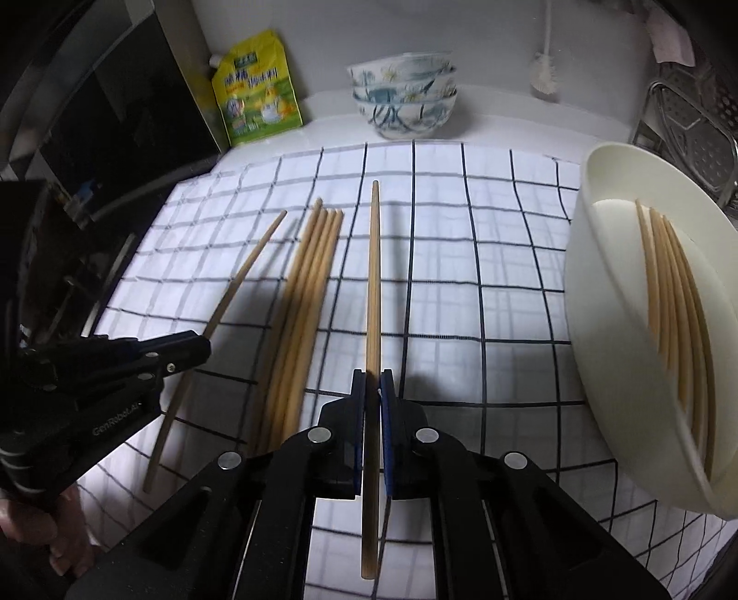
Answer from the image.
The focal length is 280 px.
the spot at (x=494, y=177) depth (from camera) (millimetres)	218
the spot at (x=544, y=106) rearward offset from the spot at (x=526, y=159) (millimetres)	61
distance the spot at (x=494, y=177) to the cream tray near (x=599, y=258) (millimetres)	163
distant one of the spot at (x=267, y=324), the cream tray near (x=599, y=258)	spot at (x=267, y=324)
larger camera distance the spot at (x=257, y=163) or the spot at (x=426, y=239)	spot at (x=257, y=163)
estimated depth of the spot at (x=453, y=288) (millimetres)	176
